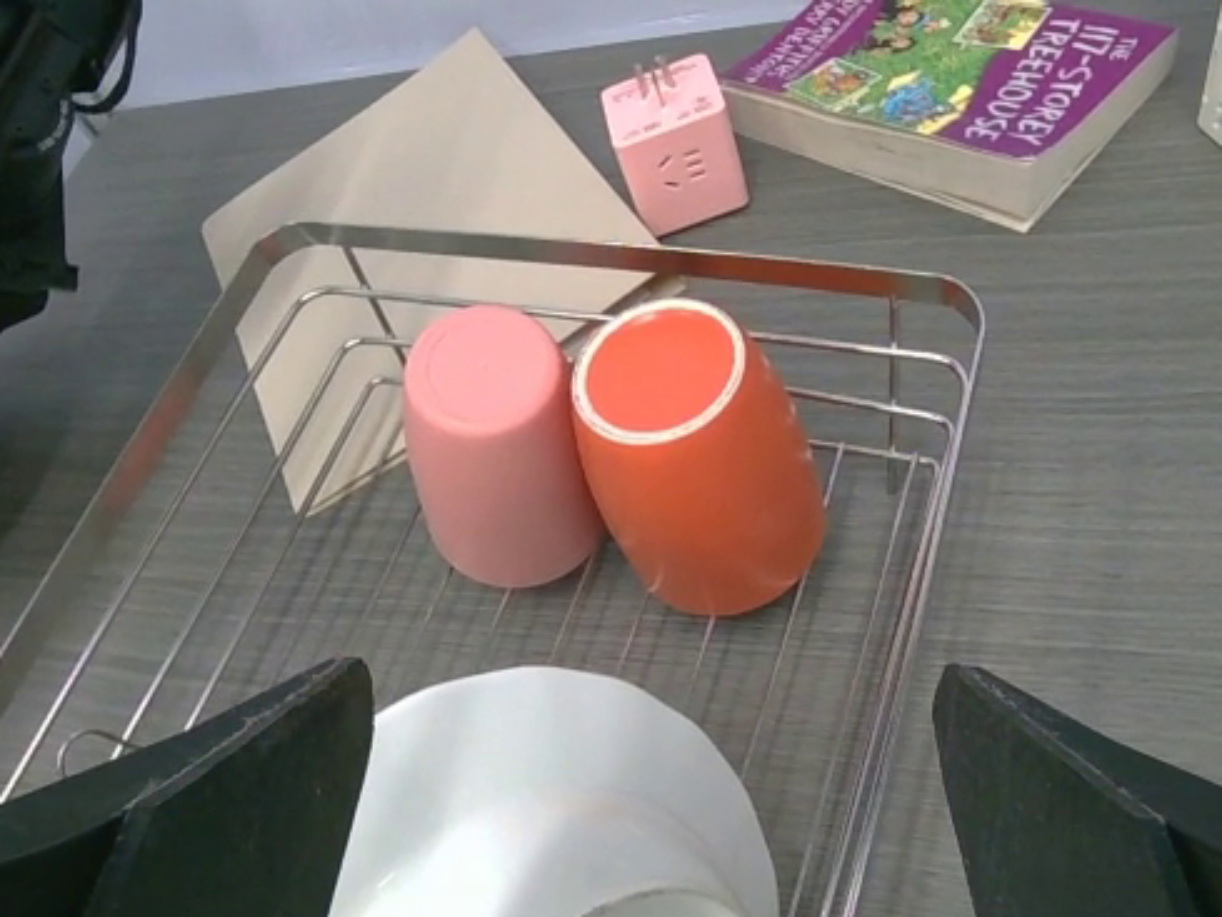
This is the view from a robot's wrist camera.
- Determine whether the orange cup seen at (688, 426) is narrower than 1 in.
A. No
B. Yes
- A
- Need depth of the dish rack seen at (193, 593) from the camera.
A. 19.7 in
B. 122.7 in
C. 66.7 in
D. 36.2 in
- A
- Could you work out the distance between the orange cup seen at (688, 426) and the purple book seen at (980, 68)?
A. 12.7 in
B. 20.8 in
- A
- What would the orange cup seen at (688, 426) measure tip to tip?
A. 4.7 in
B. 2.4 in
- A
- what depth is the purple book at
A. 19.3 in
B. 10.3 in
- A
